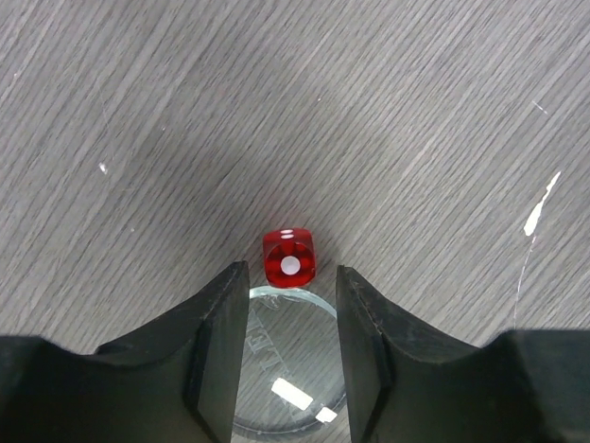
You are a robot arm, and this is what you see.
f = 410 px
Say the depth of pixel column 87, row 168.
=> About 5.8 in
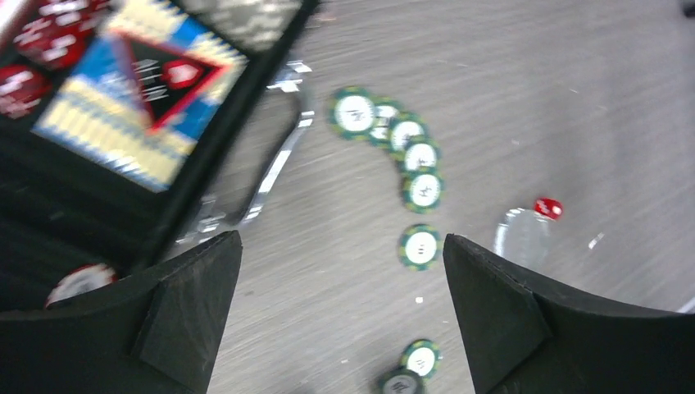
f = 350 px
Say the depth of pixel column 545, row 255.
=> About 14.3 in
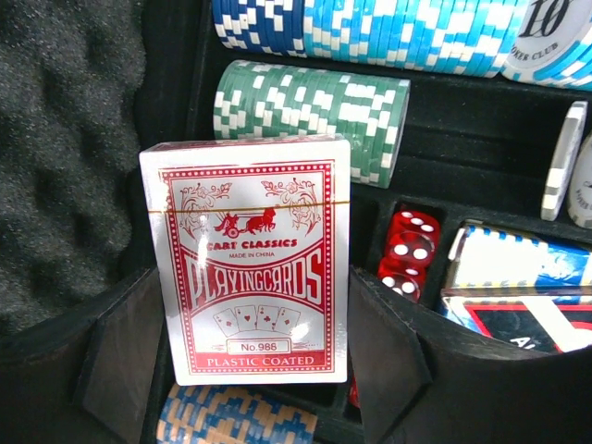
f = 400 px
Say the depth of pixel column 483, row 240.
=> About 5.9 in
